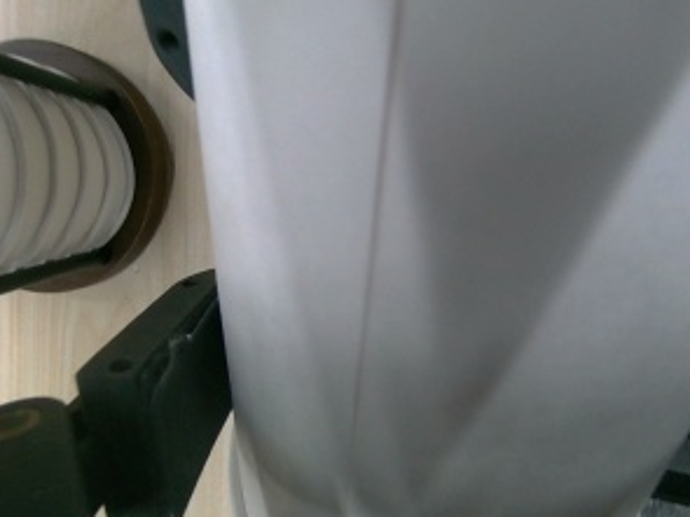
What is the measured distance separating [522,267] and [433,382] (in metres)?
0.02

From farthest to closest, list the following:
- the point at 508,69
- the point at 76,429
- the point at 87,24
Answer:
the point at 87,24 → the point at 76,429 → the point at 508,69

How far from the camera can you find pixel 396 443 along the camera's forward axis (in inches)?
2.27

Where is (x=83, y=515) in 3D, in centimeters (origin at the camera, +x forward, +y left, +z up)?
(4.5, 2.2, -2.2)

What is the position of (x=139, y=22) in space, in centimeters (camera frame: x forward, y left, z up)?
(22.8, 8.9, 10.2)

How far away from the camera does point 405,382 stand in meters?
0.05

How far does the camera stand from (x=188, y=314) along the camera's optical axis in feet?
0.25

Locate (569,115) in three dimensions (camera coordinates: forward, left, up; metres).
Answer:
(0.040, -0.018, 0.012)

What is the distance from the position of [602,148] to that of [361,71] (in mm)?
21

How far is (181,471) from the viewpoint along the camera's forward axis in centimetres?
6.8

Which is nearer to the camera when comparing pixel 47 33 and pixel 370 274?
pixel 370 274

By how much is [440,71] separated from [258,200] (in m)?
0.02

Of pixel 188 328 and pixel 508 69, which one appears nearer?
pixel 508 69

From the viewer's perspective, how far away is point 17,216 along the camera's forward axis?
0.560 ft

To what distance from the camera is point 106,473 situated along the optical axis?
2.49 inches

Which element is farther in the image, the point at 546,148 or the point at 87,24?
the point at 87,24

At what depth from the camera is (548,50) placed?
38mm

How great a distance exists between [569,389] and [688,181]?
0.95 inches

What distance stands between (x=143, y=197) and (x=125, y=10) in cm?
8.3

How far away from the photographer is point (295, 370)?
59 millimetres

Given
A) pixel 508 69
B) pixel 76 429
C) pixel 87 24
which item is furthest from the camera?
pixel 87 24

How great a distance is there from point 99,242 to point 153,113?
2.36 inches

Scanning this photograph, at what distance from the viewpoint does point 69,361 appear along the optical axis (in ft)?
0.83
